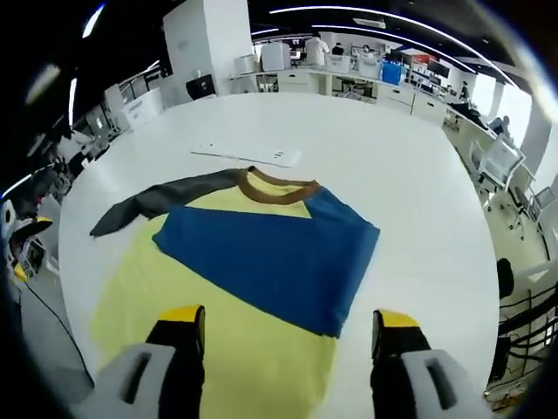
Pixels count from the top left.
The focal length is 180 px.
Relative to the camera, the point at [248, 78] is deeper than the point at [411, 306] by 2.045 metres.
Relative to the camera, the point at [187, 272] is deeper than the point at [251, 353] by 0.059 metres.
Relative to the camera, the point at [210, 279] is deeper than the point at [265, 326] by 0.033 metres.
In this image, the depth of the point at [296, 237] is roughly 0.226 metres.
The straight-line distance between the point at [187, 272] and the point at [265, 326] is 0.122 metres.
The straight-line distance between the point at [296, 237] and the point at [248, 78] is 3.114 metres.
